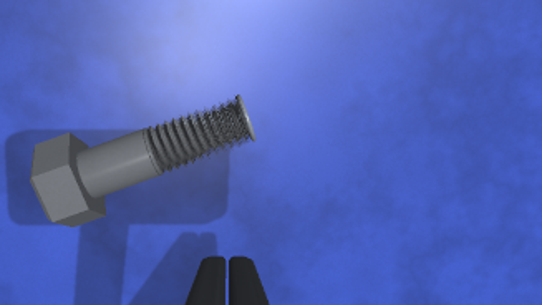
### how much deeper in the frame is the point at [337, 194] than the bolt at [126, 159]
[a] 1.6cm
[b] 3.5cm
[b] 3.5cm

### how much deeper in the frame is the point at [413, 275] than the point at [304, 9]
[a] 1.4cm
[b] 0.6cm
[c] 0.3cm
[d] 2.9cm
[d] 2.9cm

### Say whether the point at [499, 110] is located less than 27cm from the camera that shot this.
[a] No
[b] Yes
[b] Yes

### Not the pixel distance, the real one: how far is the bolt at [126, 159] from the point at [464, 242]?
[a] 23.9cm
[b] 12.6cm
[b] 12.6cm

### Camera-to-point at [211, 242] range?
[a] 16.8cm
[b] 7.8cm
[a] 16.8cm

